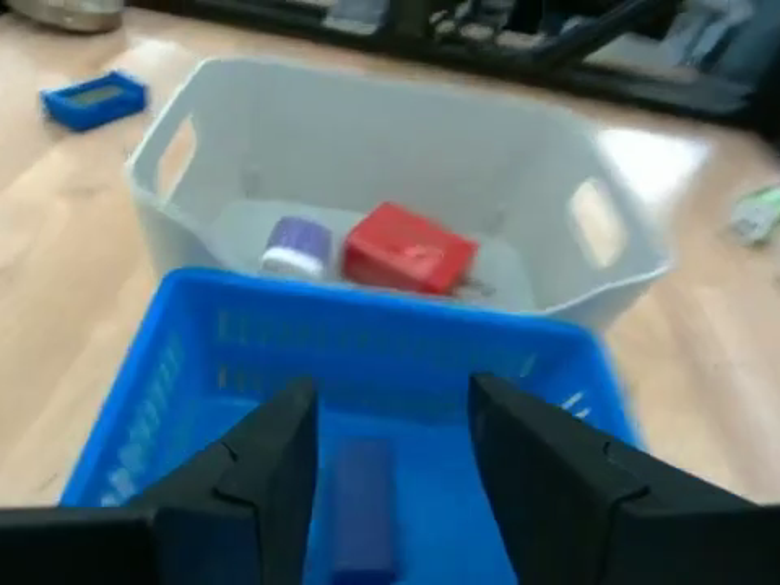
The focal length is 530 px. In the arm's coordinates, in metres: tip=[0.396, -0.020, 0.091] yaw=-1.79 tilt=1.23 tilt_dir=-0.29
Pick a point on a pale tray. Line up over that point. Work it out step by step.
Pale tray: pixel (225, 112)
Where the gripper would land: (332, 548)
Offset right in the picture ≈ -0.065 m
Offset up in the picture ≈ 0.195 m
Picture right, in the arm's axes = (cos(yaw), sin(yaw)) = (cos(-1.79), sin(-1.79)) = (-0.217, -0.976)
Picture up, in the arm's axes = (-sin(yaw), cos(yaw)) = (0.976, -0.217)
Move = offset right * picture right + offset up * picture up = -0.065 * (-0.217, -0.976) + 0.195 * (0.976, -0.217) = (0.204, 0.021) m
Target = tip + move = (0.396, -0.020) + (0.204, 0.021) = (0.600, 0.001) m
Length of the move = sqrt(0.204^2 + 0.021^2) = 0.205 m
Lined up to begin with (within 0.02 m)? 0.205 >= 0.02, so no
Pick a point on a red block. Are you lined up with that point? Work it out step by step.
Red block: pixel (410, 246)
Where the gripper would land: (332, 548)
Offset right in the picture ≈ 0.033 m
Offset up in the picture ≈ 0.141 m
Picture right, in the arm's axes = (cos(yaw), sin(yaw)) = (cos(-1.79), sin(-1.79)) = (-0.217, -0.976)
Picture up, in the arm's axes = (-sin(yaw), cos(yaw)) = (0.976, -0.217)
Move = offset right * picture right + offset up * picture up = 0.033 * (-0.217, -0.976) + 0.141 * (0.976, -0.217) = (0.130, -0.063) m
Target = tip + move = (0.396, -0.020) + (0.130, -0.063) = (0.526, -0.083) m
Length of the move = sqrt(0.130^2 + (-0.063)^2) = 0.144 m
Lined up (within 0.02 m)? 0.144 >= 0.02, so no
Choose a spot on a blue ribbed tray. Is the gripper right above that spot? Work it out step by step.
Blue ribbed tray: pixel (257, 351)
Where the gripper would land: (332, 548)
Offset right in the picture ≈ -0.031 m
Offset up in the picture ≈ 0.065 m
Picture right, in the arm's axes = (cos(yaw), sin(yaw)) = (cos(-1.79), sin(-1.79)) = (-0.217, -0.976)
Picture up, in the arm's axes = (-sin(yaw), cos(yaw)) = (0.976, -0.217)
Move = offset right * picture right + offset up * picture up = -0.031 * (-0.217, -0.976) + 0.065 * (0.976, -0.217) = (0.070, 0.016) m
Target = tip + move = (0.396, -0.020) + (0.070, 0.016) = (0.466, -0.004) m
Length of the move = sqrt(0.070^2 + 0.016^2) = 0.072 m
Lined up (within 0.02 m)? 0.072 >= 0.02, so no
